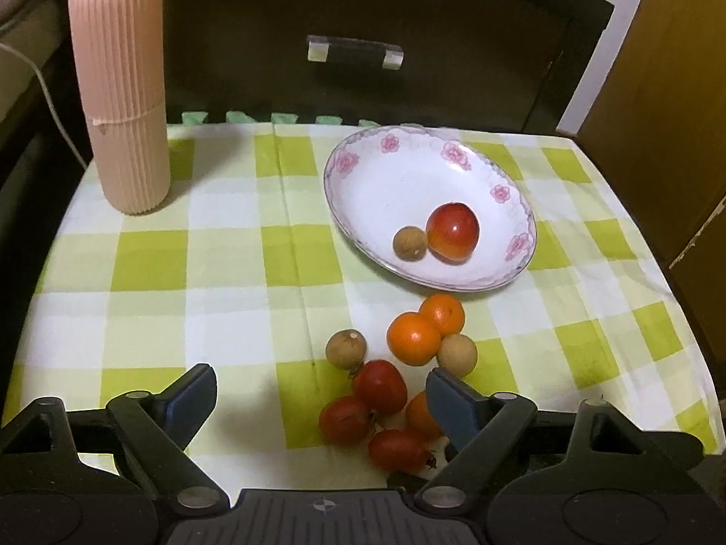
Q1. Which appears later when sweeping across the photo from right to left, the red fruit located at x=379, y=382 or the pink ribbed cylinder located at x=116, y=2? Format: JSON
A1. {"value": "the pink ribbed cylinder"}

Q2. If a banner gradually covered the image from the top down, which of the red tomato located at x=345, y=423 or the pink ribbed cylinder located at x=116, y=2 would be hidden first? Format: JSON
A2. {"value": "the pink ribbed cylinder"}

Q3. Which one, the red tomato located at x=345, y=423 or the pink ribbed cylinder located at x=116, y=2, is not the leftmost of the two? Format: JSON
A3. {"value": "the red tomato"}

